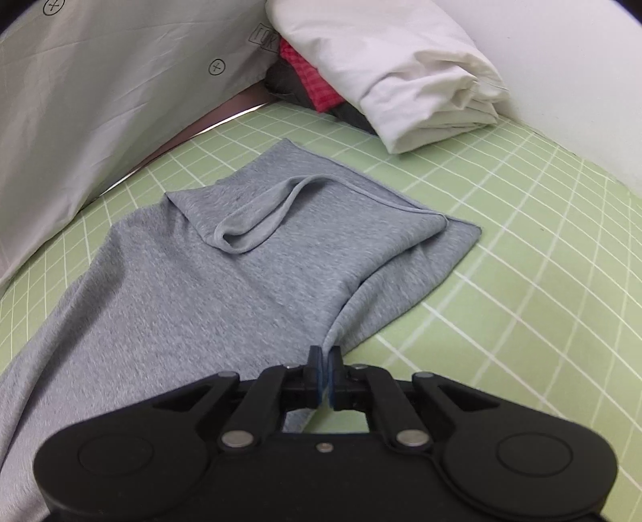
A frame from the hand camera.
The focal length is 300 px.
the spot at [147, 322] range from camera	6.7 inches.
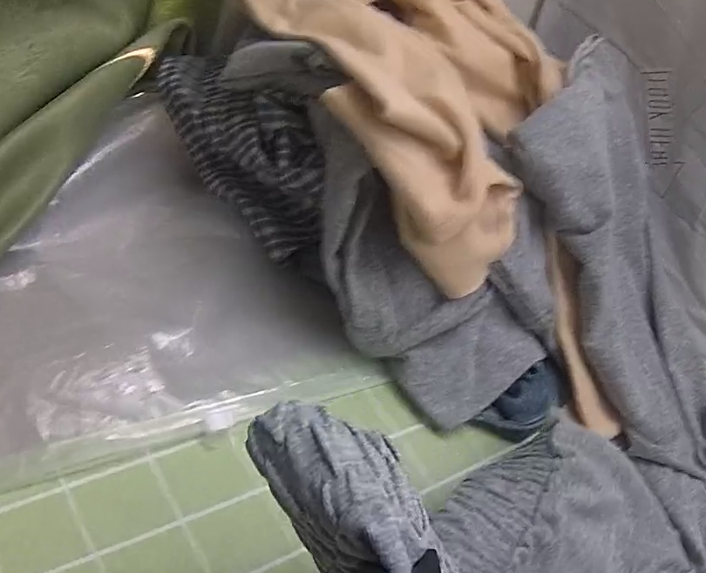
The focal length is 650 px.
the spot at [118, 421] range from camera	13.2 inches.
